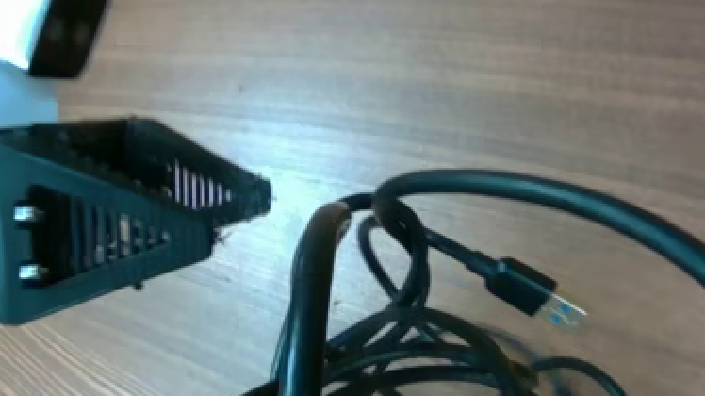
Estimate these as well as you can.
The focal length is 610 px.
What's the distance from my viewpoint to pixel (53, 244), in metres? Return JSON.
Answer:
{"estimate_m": 0.20}
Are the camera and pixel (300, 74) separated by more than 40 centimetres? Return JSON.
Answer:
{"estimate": true}
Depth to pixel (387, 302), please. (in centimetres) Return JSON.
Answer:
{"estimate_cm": 46}
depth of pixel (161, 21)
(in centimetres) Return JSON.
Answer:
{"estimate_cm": 67}
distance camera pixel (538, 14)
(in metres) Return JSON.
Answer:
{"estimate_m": 0.49}
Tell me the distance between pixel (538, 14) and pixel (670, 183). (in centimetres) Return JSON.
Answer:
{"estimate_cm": 16}
